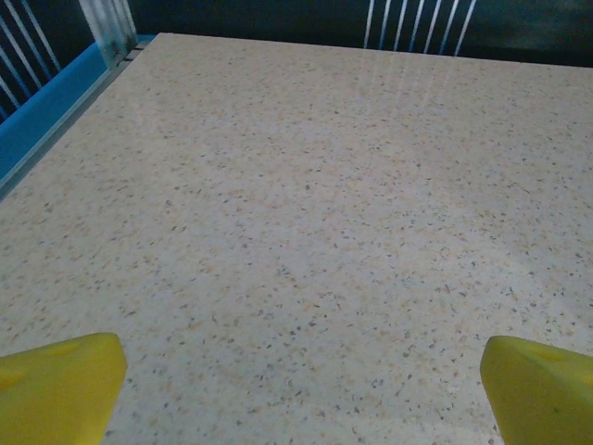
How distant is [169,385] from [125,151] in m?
0.202

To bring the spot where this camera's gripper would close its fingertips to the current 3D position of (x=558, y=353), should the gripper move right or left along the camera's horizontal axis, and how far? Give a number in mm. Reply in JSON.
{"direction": "right", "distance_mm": 56}

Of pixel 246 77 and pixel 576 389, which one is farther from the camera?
pixel 246 77

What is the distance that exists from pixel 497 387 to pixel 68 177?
30.9 centimetres

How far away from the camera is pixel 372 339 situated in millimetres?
199

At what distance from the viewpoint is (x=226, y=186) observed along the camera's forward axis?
0.904ft

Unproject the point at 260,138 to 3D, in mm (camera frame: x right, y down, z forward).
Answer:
(-31, -73, 314)

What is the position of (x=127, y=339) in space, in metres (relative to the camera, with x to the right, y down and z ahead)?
(-0.093, 0.065, 0.198)

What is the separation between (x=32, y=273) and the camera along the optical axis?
22.4cm

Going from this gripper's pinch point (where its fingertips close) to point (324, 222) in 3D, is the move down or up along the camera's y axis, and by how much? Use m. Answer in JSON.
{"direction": "up", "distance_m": 0.034}

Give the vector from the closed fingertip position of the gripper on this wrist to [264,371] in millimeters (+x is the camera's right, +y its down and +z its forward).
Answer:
(-18, 44, 95)

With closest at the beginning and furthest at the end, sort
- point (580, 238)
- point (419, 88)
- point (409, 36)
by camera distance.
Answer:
point (580, 238)
point (419, 88)
point (409, 36)

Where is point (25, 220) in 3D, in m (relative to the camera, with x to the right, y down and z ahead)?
(-0.192, -0.001, 0.252)

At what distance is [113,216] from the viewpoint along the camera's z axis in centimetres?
25.6

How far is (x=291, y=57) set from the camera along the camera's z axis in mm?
411

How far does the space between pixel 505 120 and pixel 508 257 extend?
16.8 centimetres

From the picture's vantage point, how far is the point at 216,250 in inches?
9.35

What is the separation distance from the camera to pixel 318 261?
232 millimetres

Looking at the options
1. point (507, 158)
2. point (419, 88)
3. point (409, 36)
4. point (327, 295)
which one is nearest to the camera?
point (327, 295)

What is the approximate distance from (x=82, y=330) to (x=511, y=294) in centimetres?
25.3

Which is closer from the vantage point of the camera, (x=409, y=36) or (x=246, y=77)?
(x=246, y=77)

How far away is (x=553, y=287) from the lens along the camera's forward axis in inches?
8.74

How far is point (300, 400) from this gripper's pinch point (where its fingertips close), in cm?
10.2

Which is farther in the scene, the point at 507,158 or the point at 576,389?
the point at 507,158

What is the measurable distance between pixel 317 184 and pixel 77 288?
176 millimetres

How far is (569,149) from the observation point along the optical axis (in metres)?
0.311

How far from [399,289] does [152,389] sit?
14.8cm
